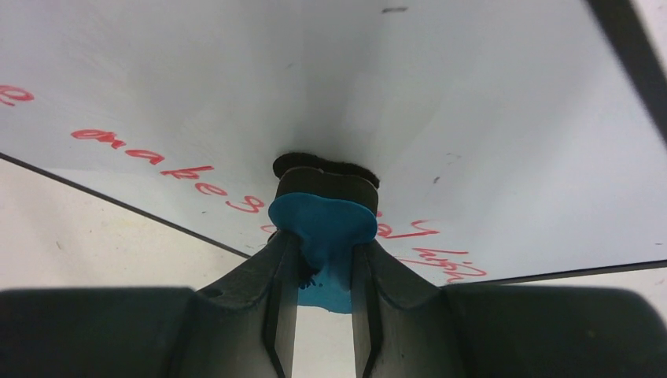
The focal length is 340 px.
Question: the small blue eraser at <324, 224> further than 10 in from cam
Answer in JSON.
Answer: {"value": false}

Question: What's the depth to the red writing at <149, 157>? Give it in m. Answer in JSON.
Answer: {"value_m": 0.148}

